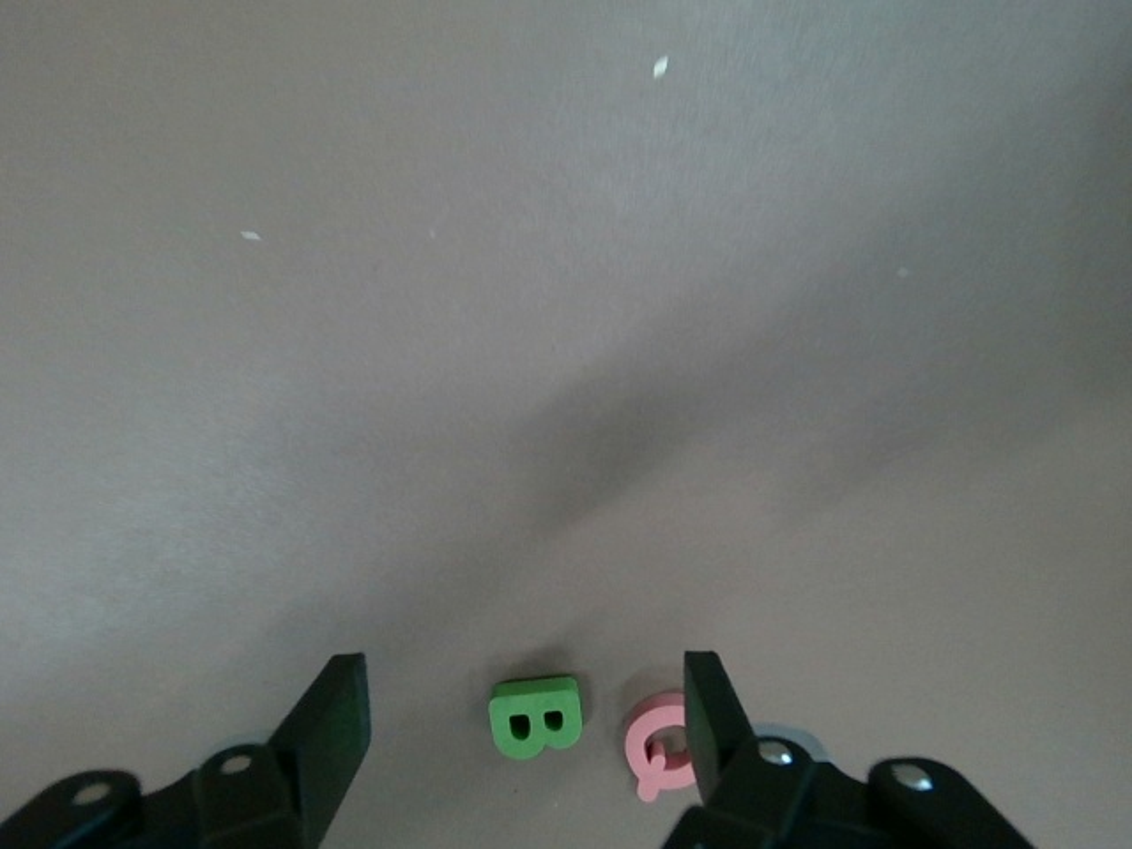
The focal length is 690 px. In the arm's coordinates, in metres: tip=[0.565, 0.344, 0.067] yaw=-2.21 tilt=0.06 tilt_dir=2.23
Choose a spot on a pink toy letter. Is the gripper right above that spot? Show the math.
Pink toy letter: at (658, 770)
Spot straight below the gripper: (539, 566)
Error right in the image ≈ 0.041 m
Error up in the image ≈ -0.074 m
Image right, in the arm's axes = (cos(yaw), sin(yaw)) = (cos(-2.21), sin(-2.21)) = (-0.597, -0.803)
Image up, in the arm's axes = (-sin(yaw), cos(yaw)) = (0.803, -0.597)
Move = error right × image right + error up × image up = 0.041 × (-0.597, -0.803) + (-0.074) × (0.803, -0.597) = (-0.084, 0.011) m
Target = tip + move = (0.565, 0.344) + (-0.084, 0.011) = (0.481, 0.355) m
Length of the move = √((-0.084)² + 0.011²) = 0.085 m
Lined up (within 0.02 m)? 0.085 ≥ 0.02, so no
